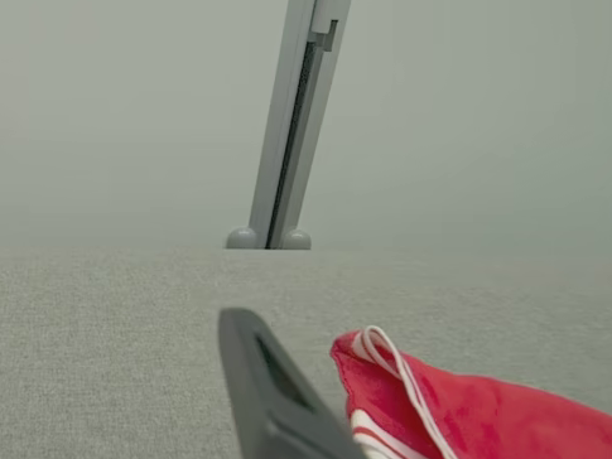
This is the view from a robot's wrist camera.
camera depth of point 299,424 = 8.1 centimetres
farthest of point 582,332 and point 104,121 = Point 104,121
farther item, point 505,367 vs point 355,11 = Point 355,11
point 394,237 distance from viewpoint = 92.2 centimetres
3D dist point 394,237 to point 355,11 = 30.6 centimetres
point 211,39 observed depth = 73.4 centimetres
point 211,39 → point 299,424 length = 70.7 centimetres
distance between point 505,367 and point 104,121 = 52.6 centimetres
